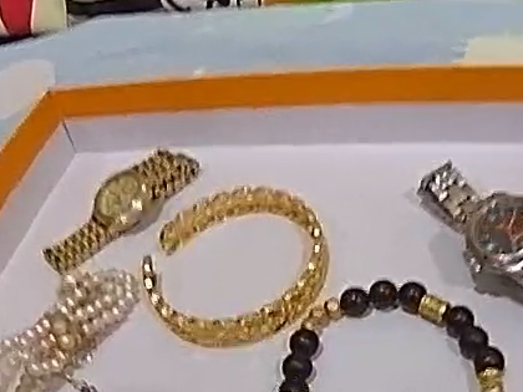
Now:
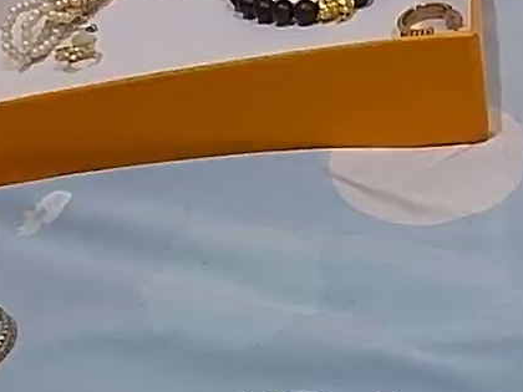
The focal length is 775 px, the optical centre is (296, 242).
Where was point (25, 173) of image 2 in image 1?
out of view
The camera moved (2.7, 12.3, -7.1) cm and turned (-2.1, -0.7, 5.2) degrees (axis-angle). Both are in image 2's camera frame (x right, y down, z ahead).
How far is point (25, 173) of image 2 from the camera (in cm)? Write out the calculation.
Match in image 1: out of view, so can't triangulate
Depth ≈ 21.9 cm
